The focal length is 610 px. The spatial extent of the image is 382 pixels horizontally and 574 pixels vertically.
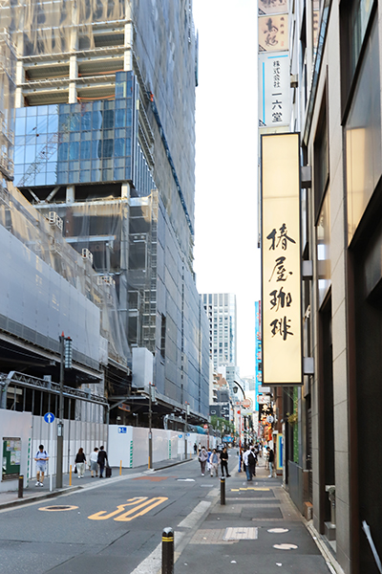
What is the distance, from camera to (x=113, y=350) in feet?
191

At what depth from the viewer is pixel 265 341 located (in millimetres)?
14875

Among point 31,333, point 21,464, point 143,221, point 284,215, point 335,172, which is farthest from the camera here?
point 143,221

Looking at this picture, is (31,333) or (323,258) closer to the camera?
(323,258)

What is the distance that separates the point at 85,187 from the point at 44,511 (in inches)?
2529

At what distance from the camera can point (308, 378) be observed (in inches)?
618

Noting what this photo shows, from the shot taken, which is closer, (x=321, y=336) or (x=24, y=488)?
(x=321, y=336)

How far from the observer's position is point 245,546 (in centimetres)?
1173

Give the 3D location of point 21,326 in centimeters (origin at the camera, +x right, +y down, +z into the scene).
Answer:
(-912, 213, 3262)

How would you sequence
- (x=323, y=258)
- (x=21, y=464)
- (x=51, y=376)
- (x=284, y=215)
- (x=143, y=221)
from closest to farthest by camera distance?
1. (x=323, y=258)
2. (x=284, y=215)
3. (x=21, y=464)
4. (x=51, y=376)
5. (x=143, y=221)

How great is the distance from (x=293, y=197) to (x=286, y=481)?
16.5 m

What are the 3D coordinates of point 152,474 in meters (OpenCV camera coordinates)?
(-2.45, 11.88, 38.41)

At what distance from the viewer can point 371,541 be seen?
7559 mm

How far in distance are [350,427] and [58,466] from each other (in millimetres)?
18697

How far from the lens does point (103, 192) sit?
78500mm

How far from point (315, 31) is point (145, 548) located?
42.7 feet

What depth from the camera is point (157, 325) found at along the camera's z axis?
7238 centimetres

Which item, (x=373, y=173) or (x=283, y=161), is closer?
(x=373, y=173)

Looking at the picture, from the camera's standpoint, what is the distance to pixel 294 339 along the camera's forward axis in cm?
1471

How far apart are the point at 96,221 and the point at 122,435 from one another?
33.5 metres

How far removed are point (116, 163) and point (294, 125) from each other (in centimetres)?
5179

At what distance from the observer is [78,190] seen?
3125 inches

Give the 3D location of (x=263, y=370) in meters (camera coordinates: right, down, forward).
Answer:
(1.73, 2.00, 14.55)
